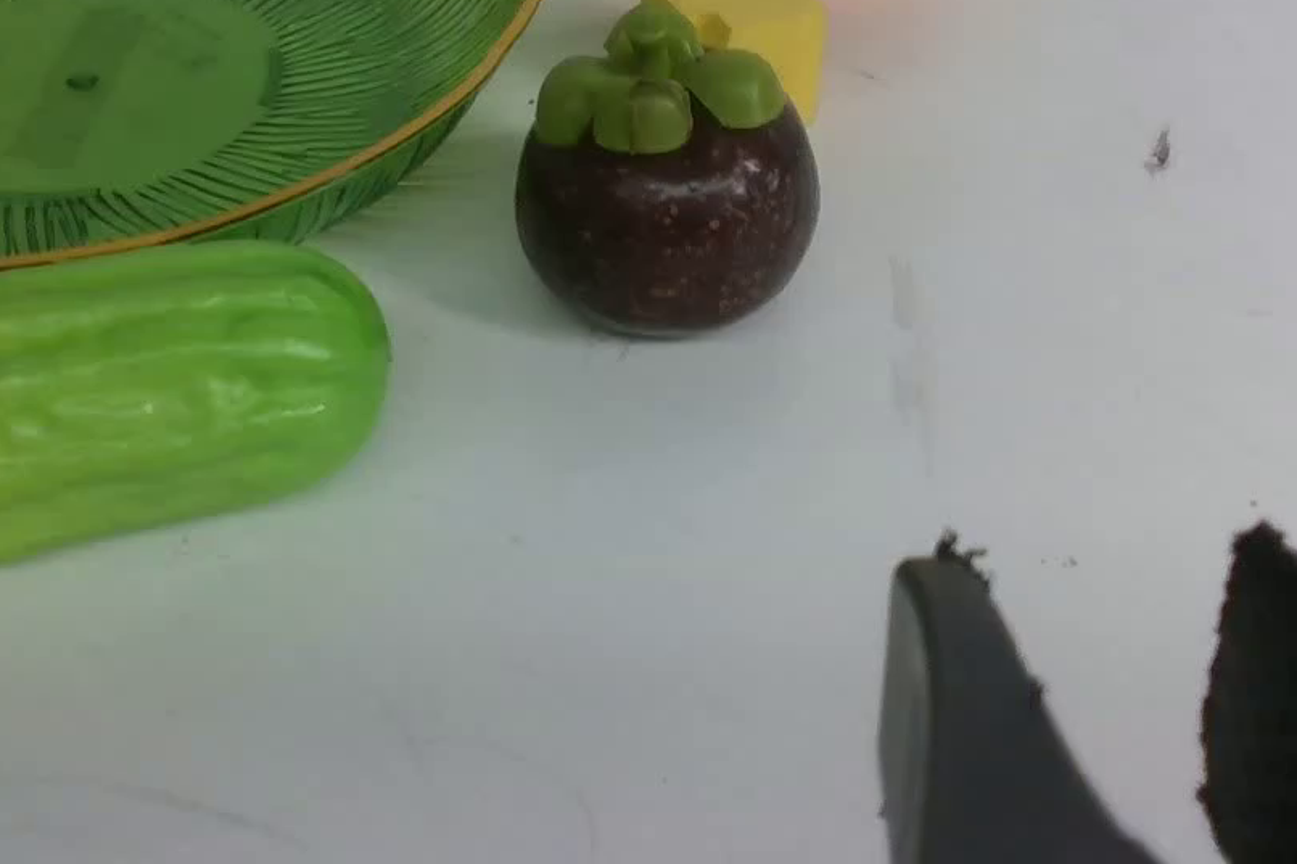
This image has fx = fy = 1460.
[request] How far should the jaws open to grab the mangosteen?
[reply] about 2.4 inches
